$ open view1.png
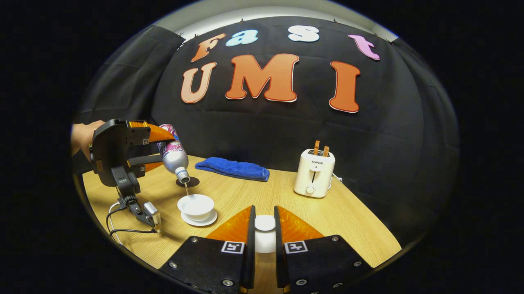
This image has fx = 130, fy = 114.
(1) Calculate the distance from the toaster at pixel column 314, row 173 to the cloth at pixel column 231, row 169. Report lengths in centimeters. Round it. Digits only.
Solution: 35
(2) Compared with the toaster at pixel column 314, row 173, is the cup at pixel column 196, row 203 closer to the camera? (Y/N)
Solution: Y.
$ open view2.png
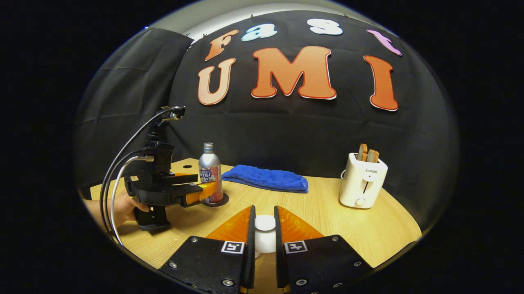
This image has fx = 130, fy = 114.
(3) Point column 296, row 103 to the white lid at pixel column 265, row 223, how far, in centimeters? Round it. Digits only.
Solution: 51
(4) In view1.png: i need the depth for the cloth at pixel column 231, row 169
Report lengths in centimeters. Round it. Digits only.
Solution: 57
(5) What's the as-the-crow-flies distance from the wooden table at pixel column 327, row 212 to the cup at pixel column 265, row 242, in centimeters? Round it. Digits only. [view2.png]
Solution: 32
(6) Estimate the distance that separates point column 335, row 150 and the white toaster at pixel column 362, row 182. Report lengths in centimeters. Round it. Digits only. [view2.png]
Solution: 23
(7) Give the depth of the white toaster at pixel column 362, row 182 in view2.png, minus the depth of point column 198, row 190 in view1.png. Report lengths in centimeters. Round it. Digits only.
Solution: -13
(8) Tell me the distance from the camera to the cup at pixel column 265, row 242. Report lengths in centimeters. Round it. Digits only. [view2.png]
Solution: 8
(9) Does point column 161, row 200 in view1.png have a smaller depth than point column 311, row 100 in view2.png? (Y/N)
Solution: Y.
